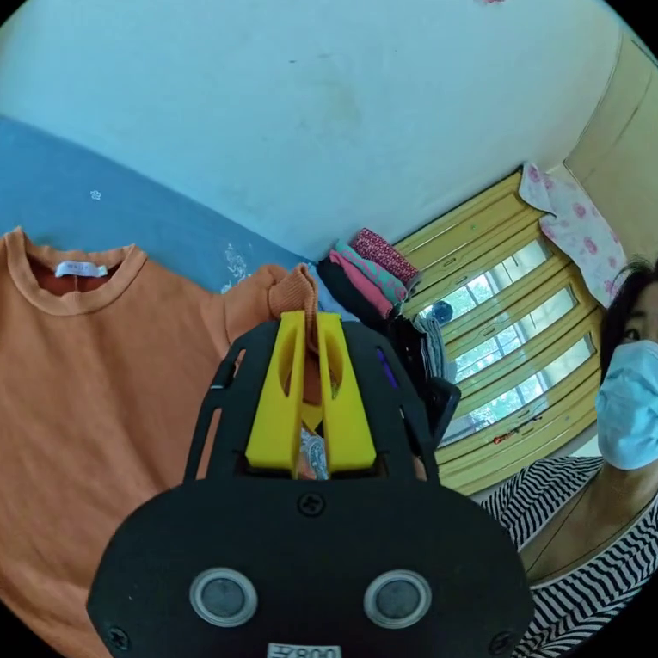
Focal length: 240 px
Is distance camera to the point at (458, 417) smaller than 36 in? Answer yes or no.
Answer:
no
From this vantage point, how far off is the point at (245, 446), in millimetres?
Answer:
65 mm from the camera.
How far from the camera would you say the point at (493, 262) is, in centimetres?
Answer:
Close to 173.8 cm.
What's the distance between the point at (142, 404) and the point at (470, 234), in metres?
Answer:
Just about 2.323 m.
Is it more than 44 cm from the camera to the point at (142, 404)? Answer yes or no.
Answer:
no
